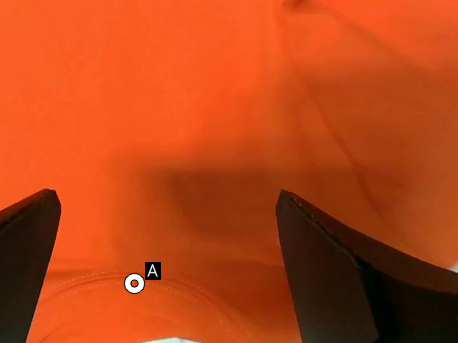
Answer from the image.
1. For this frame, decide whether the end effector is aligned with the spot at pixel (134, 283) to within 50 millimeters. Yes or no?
no
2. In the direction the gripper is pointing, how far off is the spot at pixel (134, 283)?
For the fingertips to be even with the spot at pixel (134, 283), the arm must advance 13 millimeters.
